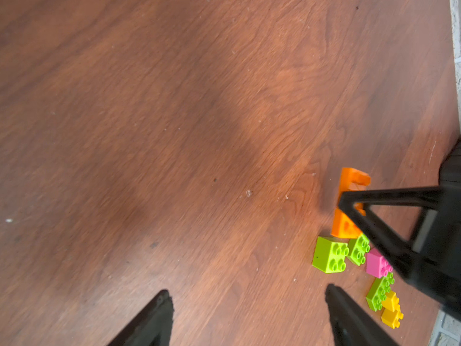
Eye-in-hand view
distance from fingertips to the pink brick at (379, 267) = 0.27 meters.
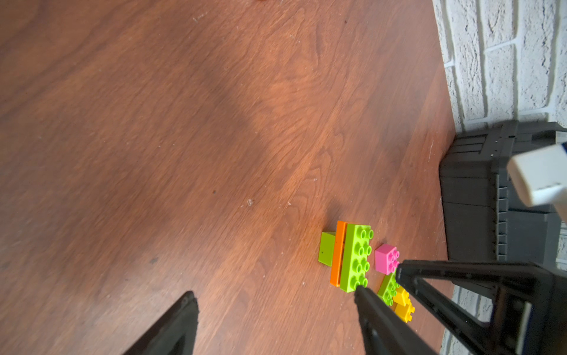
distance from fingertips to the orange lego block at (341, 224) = 0.14 meters.
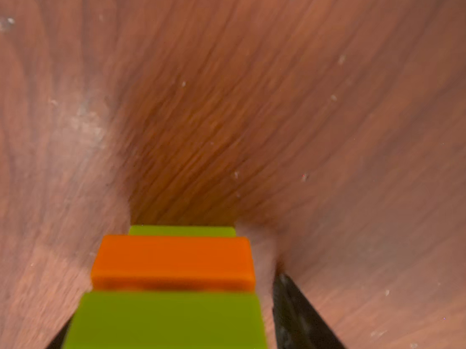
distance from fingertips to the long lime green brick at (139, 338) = 0.05 meters.
